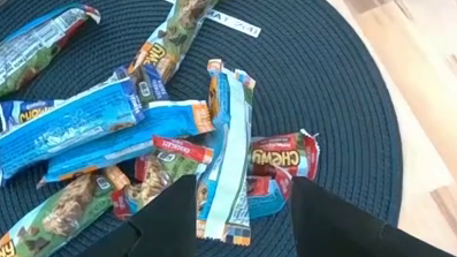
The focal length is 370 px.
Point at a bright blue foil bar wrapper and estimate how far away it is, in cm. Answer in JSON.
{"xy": [104, 110], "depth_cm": 25.4}
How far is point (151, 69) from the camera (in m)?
0.28
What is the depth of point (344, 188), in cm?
27.0
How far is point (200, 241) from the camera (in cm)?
26.6
